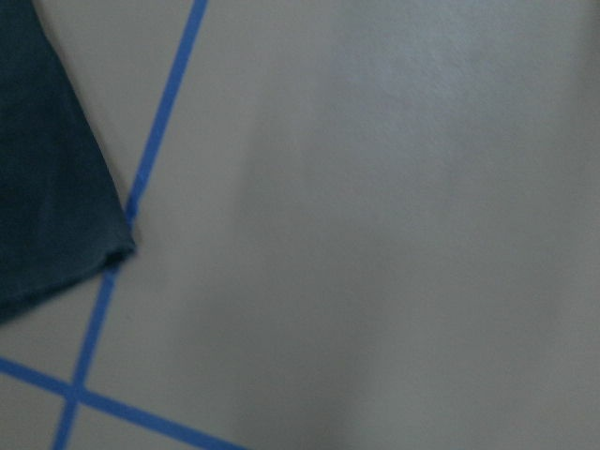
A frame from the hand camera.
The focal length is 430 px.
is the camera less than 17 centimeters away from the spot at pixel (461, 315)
no
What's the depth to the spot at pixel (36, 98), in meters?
0.300 meters.
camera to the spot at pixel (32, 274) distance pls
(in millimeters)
It's 289 millimeters away.
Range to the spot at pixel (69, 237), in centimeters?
Close to 28.8 centimeters.
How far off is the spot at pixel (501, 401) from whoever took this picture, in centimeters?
Looks like 25.7 centimeters.
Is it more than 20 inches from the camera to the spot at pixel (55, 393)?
no
